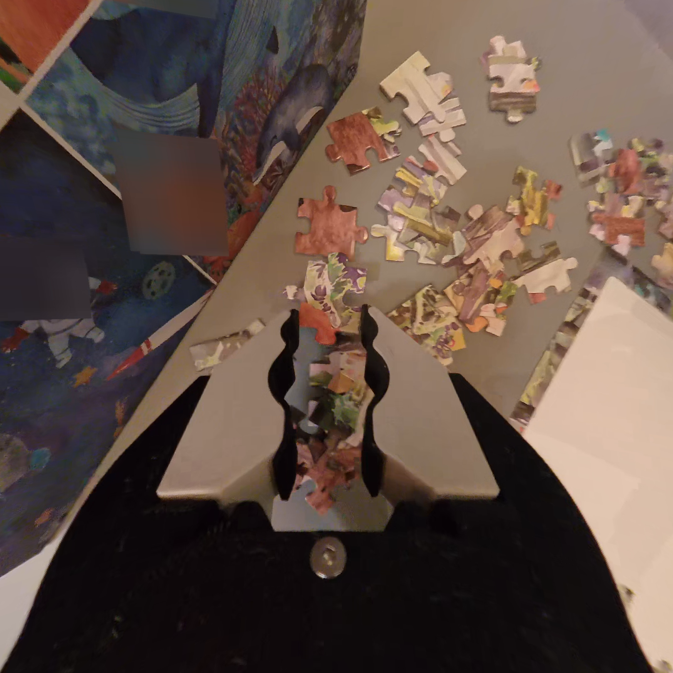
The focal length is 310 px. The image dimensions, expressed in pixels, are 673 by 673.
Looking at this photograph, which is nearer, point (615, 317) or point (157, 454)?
point (157, 454)

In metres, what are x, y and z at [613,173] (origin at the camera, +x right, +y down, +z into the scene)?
(0.186, -0.110, 0.215)

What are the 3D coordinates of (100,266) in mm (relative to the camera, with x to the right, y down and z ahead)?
(-70, -21, 92)

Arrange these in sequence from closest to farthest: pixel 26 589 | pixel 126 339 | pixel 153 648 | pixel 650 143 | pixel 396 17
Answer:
pixel 153 648 < pixel 126 339 < pixel 26 589 < pixel 396 17 < pixel 650 143

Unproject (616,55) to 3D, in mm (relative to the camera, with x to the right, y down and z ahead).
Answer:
(193, -193, 222)

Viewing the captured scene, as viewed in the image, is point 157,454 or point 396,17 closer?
point 157,454

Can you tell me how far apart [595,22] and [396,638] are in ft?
1.159

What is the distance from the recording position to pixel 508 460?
0.070 metres

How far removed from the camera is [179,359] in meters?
0.161

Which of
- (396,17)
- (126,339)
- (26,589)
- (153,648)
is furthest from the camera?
(396,17)

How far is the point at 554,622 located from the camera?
0.140 feet

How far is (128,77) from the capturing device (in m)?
0.073

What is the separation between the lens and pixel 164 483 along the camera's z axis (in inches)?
2.50

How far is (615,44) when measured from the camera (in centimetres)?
22.2

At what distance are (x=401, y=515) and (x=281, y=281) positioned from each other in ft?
0.452

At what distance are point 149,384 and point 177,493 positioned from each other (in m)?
0.111

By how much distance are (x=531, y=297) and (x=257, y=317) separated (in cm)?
17.0

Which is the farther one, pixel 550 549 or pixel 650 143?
pixel 650 143

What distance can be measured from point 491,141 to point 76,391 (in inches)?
10.05

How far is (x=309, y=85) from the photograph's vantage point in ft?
0.480

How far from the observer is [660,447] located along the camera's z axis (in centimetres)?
20.9

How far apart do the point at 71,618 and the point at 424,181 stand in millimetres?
219

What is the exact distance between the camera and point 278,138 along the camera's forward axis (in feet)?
0.479
